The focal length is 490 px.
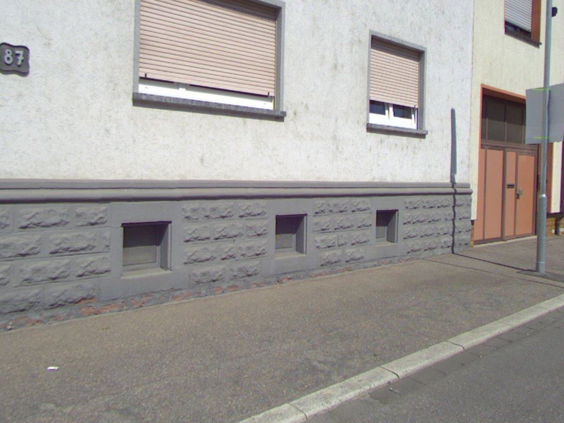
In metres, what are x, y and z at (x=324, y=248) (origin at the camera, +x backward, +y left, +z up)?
(-6.81, -0.57, -0.48)

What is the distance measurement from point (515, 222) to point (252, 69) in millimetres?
8235

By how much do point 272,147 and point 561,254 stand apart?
6.37 m

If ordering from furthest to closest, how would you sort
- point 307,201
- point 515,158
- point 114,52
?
point 515,158 > point 307,201 > point 114,52

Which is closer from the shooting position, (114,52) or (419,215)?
(114,52)

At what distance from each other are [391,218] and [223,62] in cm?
389

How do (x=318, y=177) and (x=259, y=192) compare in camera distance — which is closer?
(x=259, y=192)

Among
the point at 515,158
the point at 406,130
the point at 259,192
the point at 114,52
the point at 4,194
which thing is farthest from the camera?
the point at 515,158

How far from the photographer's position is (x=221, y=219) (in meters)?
5.61

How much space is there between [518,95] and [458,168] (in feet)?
10.2

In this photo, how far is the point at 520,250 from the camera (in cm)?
954

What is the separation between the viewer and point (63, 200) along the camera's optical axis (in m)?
4.40

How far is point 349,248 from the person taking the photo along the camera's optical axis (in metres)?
7.14

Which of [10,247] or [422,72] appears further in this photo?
[422,72]

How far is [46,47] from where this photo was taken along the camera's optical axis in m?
4.28

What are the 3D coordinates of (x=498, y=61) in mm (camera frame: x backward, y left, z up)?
(-9940, -4347, 2926)

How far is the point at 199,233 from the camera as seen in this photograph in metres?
5.40

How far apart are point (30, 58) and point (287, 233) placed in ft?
12.2

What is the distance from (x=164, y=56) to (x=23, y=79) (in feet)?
5.03

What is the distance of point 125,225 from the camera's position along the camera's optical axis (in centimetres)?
497

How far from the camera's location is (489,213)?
10818 millimetres

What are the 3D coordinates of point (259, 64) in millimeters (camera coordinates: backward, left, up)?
(-6081, 284, 1801)

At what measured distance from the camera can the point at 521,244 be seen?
10467mm
